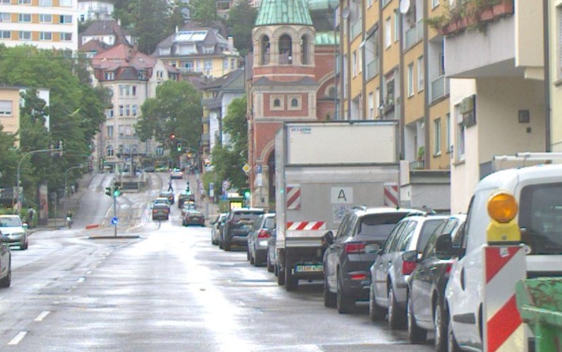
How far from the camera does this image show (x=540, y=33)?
49540 mm

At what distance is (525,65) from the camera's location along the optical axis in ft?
172

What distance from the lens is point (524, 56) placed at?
2003 inches

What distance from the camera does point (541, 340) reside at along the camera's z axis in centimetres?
1592

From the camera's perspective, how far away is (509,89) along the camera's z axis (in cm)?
5574
